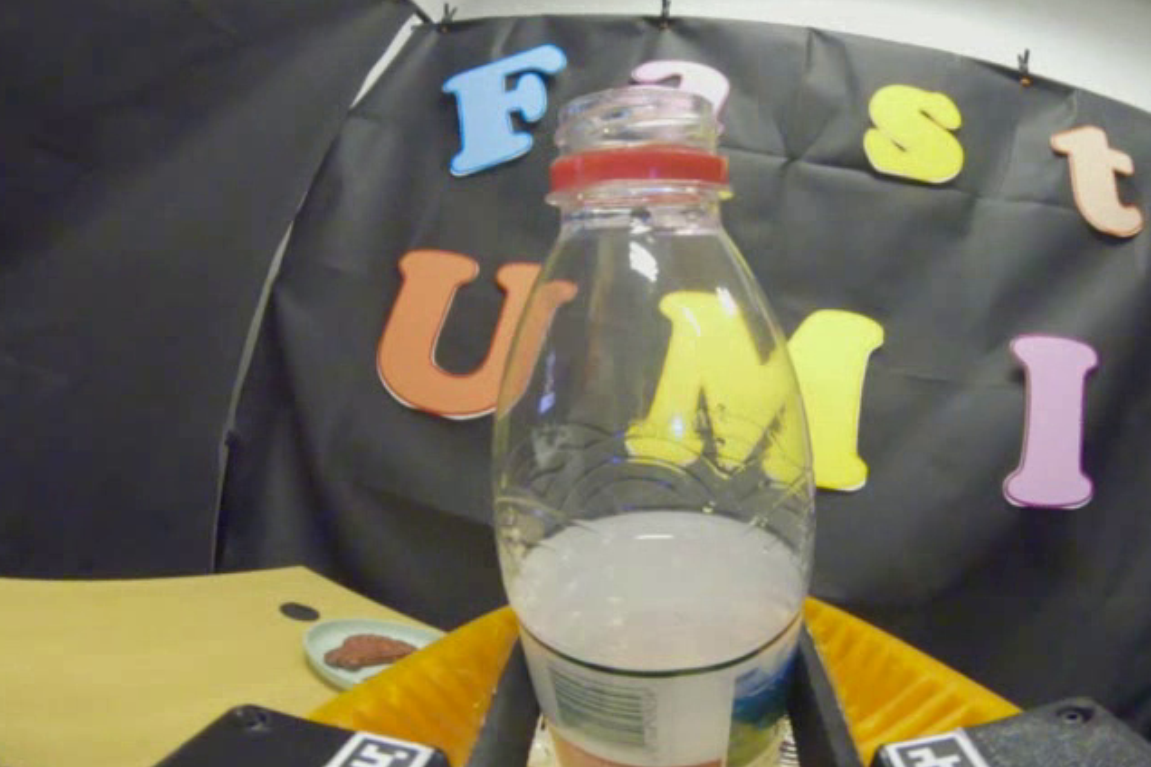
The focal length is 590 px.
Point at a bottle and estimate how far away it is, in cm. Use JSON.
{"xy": [646, 444], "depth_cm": 9.2}
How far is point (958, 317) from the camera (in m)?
0.811
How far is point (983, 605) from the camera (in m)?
0.668
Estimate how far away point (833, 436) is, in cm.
77.3
